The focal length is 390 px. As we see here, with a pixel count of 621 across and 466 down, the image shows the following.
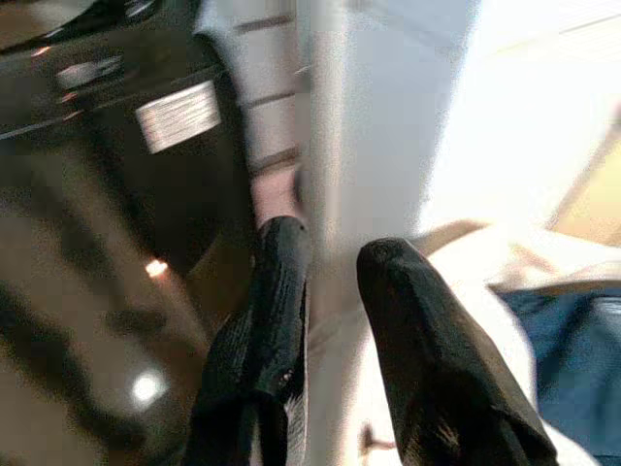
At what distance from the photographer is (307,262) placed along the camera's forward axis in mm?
89

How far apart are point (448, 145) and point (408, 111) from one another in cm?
4.0

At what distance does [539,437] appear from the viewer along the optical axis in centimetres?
5.9

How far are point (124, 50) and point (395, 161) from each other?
0.22 meters

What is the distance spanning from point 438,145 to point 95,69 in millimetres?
255

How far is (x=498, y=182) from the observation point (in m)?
0.29

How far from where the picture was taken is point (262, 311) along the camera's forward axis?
67 millimetres

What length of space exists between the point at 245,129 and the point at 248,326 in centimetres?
35.9

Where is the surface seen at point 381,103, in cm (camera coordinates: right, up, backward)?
(5.3, 9.2, -29.0)

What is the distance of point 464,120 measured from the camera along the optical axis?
0.23 metres

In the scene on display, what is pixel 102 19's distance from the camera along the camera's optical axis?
284 millimetres

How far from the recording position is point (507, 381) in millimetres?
61

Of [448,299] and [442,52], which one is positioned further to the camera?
[442,52]

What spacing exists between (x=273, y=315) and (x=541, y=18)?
22.7cm

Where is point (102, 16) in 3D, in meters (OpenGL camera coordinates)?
(-0.151, 0.153, -0.283)

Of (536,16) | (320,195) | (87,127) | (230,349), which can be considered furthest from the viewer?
(320,195)

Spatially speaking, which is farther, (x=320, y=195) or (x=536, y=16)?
(x=320, y=195)

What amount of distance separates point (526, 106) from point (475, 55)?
7.3 cm

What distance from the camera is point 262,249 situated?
8.6 cm

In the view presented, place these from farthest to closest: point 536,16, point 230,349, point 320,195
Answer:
1. point 320,195
2. point 536,16
3. point 230,349

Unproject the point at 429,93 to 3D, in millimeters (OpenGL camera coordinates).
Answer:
(74, 84, -245)

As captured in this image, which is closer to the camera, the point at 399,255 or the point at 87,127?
the point at 399,255

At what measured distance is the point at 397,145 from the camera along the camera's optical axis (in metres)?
0.29
